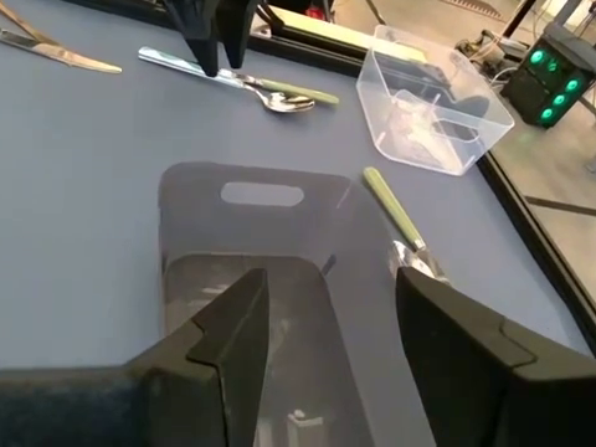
Estimate the distance between the camera and the dark grey container @ 255,253. Report lengths in millimetres. I'd say 309 millimeters.
So how far away from us is the spot at 13,275 in this picture (millimetres)? Around 241 millimeters.
How much is the distance from the spot at 133,301 to the dark grey container @ 255,253 (millimetres)? It's about 94 millimeters.
delta depth the spot at 117,86 vs the spot at 445,320 (millimetres)? The spot at 117,86 sits 322 millimeters further back.
How far off is the spot at 548,220 from whoever took this picture (millimetres)? It's 2180 millimeters away.
From the camera's point of view, is the spot at 133,301 more than 100 millimeters away? Answer yes or no. Yes
Is the spot at 239,190 nearer to the camera than the spot at 462,276, or the other way round? The spot at 239,190 is nearer the lens.
distance the spot at 548,220 and the spot at 239,190
Report lengths in millimetres. Estimated: 2352 millimeters.
